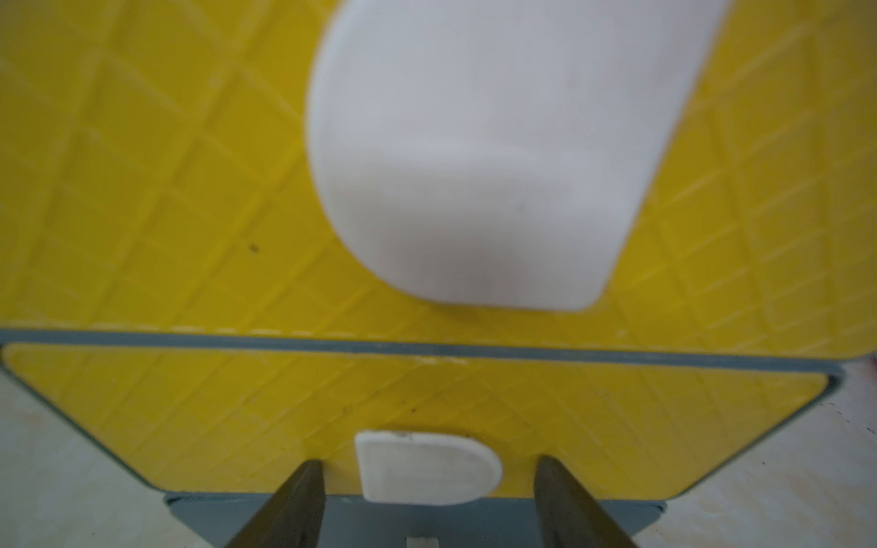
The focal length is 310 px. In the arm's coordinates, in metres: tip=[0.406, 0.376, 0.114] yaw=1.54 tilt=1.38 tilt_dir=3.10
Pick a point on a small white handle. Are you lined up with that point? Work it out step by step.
Small white handle: at (428, 469)
Going straight down, the gripper lands at: (434, 466)
Gap right in the image ≈ -0.003 m
Gap up in the image ≈ -0.004 m
Image right, in the arm's axes = (cos(yaw), sin(yaw)) = (cos(1.54), sin(1.54)) = (0.031, 1.000)
Image up, in the arm's axes = (-sin(yaw), cos(yaw)) = (-1.000, 0.031)
Move = gap right · image right + gap up · image up = -0.003 · (0.031, 1.000) + (-0.004) · (-1.000, 0.031) = (0.004, -0.003) m
Target = tip + move = (0.406, 0.376) + (0.004, -0.003) = (0.410, 0.373) m
Length of the move = √(0.004² + (-0.003)²) = 0.005 m
Lined up (within 0.02 m)? 0.005 < 0.02, so yes
